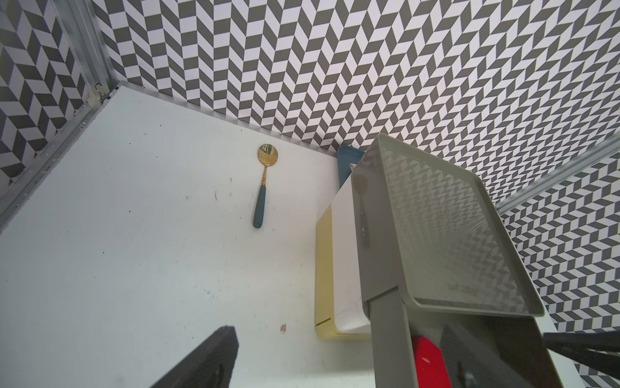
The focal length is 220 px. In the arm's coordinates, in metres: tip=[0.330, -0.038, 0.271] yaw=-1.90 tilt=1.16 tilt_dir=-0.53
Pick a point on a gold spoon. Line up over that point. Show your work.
Gold spoon: pixel (268, 152)
Where the gripper would land: (246, 365)
Offset right in the image ≈ -0.035 m, after correcting for the viewing angle (in raw pixels, the point is right of the landing spot)
Offset up in the image ≈ 0.346 m
Image right, in the arm's axes = (cos(yaw), sin(yaw)) = (cos(-1.90), sin(-1.90)) = (-0.323, -0.946)
Image up, in the arm's axes = (-sin(yaw), cos(yaw)) = (0.946, -0.323)
Move = offset right × image right + offset up × image up = -0.035 × (-0.323, -0.946) + 0.346 × (0.946, -0.323) = (0.339, -0.079) m
Target = tip + move = (0.330, -0.038) + (0.339, -0.079) = (0.669, -0.117) m
Length of the move = √(0.339² + (-0.079)²) = 0.348 m
Already lined up (within 0.02 m)? 0.348 ≥ 0.02, so no
